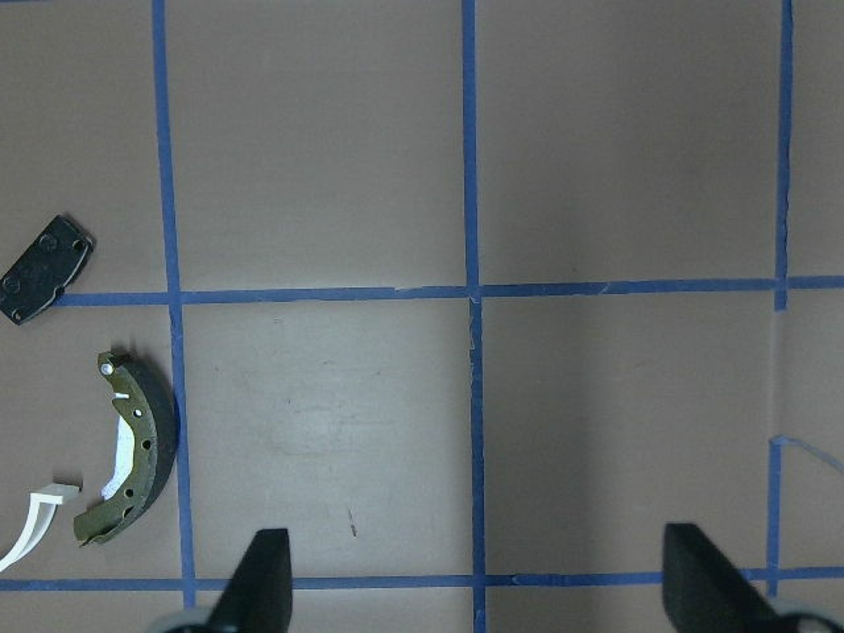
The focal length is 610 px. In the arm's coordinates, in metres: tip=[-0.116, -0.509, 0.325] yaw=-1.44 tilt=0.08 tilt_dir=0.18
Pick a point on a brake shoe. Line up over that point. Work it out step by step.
Brake shoe: pixel (131, 447)
Going straight down, the gripper lands at: (446, 376)
Offset right in the picture ≈ -0.251 m
Offset up in the picture ≈ -0.050 m
Picture right, in the arm's axes = (cos(yaw), sin(yaw)) = (cos(-1.44), sin(-1.44)) = (0.130, -0.991)
Picture up, in the arm's axes = (-sin(yaw), cos(yaw)) = (0.991, 0.130)
Move = offset right × picture right + offset up × picture up = -0.251 × (0.130, -0.991) + (-0.050) × (0.991, 0.130) = (-0.082, 0.242) m
New position = tip + move = (-0.116, -0.509) + (-0.082, 0.242) = (-0.198, -0.267) m
Distance to move = √((-0.082)² + 0.242²) = 0.256 m
Lined up already (within 0.02 m)? 0.256 ≥ 0.02, so no
